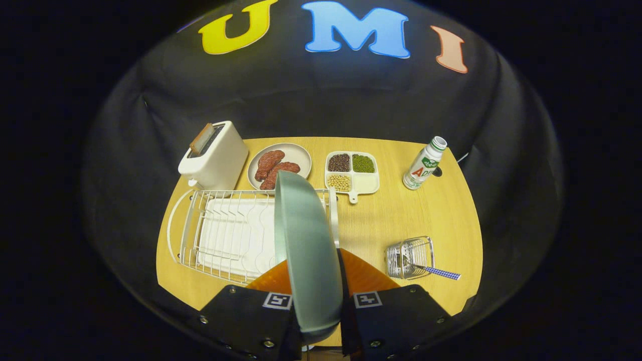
(1) Is the gap between the camera and the basket near (x=410, y=256) smaller than 15 centimeters? Answer yes or no. Not visible? Then just say missing.
Solution: no
(2) Work out whether the spot at (x=439, y=221) or the spot at (x=247, y=146) is the more distant one. Answer in a sentence.
Solution: The more distant is the spot at (x=247, y=146).
(3) Where in the image do you see the rack, and how far from the camera (in centimetres)? Not visible? Then just say missing.
Solution: (x=225, y=233), 37.0 centimeters
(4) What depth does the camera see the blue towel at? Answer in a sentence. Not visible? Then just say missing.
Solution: missing
